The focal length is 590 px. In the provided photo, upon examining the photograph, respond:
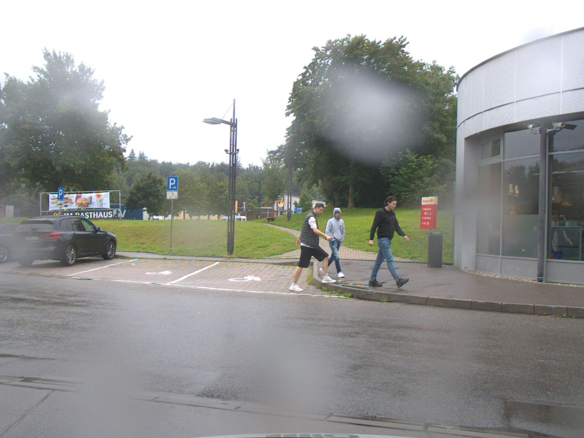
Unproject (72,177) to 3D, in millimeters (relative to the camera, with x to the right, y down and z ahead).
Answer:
(-21235, -3794, 56517)

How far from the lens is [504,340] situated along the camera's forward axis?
774 cm

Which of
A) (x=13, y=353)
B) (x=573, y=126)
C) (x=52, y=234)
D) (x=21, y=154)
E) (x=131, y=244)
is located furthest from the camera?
(x=21, y=154)

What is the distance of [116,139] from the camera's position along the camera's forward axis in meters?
54.3

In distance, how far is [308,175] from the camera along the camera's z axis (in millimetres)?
55947

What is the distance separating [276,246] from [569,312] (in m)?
16.0

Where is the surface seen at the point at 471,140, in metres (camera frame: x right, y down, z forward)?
(5.15, -2.15, 17.05)

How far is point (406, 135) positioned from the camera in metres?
46.0

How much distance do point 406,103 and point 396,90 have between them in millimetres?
4998

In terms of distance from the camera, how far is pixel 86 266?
66.2 feet

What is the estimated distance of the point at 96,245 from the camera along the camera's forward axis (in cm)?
2142

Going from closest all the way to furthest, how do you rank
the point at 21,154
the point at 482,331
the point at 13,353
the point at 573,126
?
the point at 13,353
the point at 482,331
the point at 573,126
the point at 21,154

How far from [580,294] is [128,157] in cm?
4935

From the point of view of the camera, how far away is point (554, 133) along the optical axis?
1431 cm

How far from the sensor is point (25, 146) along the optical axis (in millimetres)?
49379

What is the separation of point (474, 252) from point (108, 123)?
45476mm

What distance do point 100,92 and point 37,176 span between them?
12386 mm

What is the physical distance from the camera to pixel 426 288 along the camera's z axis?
38.7 ft

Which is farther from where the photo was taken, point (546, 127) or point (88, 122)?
point (88, 122)

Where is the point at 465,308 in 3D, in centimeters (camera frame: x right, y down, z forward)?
(303, 148, 1035)

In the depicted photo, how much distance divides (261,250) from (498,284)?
12720 mm

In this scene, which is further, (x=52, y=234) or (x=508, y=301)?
(x=52, y=234)

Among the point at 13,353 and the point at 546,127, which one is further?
the point at 546,127
